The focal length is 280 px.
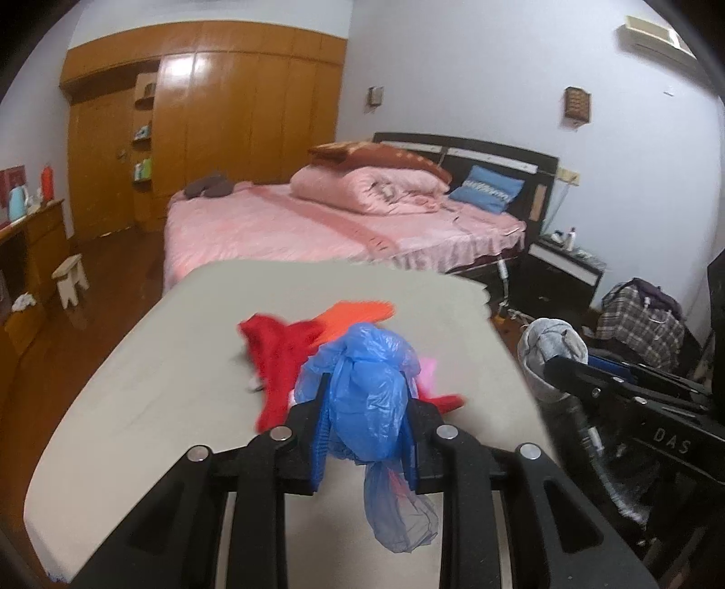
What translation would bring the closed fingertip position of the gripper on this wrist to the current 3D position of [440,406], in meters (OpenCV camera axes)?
(0.076, 0.060, 0.122)

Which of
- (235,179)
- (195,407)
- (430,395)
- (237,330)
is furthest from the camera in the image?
(235,179)

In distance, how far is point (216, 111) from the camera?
2.122m

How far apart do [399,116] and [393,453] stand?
2972 millimetres

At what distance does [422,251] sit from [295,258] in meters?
0.507

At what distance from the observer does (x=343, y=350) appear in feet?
0.364

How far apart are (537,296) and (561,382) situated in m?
1.601

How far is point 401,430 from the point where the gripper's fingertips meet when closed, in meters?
0.045

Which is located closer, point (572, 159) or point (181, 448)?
point (181, 448)

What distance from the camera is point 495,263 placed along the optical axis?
1402 mm

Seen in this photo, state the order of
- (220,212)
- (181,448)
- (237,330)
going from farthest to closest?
(220,212) > (237,330) > (181,448)

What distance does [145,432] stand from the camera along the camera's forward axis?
188 mm

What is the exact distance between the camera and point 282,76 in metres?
2.293

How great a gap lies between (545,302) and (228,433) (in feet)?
5.546

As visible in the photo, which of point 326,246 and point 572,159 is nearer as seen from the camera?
point 326,246

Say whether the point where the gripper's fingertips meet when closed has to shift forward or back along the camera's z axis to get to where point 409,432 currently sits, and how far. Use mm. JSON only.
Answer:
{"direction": "back", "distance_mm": 51}

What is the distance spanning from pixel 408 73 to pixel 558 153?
1700 mm

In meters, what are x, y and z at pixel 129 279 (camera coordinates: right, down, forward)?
(-1.719, -0.218, 1.504)

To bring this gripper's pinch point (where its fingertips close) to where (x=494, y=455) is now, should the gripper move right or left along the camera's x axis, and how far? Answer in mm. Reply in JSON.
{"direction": "right", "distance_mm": 39}

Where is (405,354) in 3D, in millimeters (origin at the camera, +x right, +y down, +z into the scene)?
(19, 20, 117)

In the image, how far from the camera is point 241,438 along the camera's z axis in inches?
8.40

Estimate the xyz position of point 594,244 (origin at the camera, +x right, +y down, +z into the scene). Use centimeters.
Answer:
(150.8, -41.6, 130.3)

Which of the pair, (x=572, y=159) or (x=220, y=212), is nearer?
(x=220, y=212)

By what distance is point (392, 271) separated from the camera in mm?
541

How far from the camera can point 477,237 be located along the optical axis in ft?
4.118

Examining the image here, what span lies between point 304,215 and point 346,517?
3.675 feet

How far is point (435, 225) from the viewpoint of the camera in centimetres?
123.0
